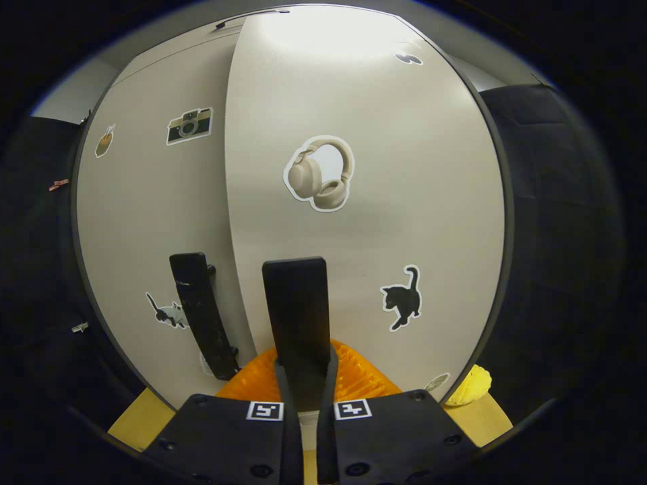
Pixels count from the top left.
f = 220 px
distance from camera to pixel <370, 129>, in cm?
11.7
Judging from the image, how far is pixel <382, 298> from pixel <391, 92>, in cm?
16.7
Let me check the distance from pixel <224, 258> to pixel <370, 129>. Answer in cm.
14.0
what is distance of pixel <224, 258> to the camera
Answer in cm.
14.1
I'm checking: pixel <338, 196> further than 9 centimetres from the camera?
yep
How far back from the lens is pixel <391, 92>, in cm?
11.3
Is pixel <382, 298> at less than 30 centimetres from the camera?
yep
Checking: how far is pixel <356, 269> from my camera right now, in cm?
13.3
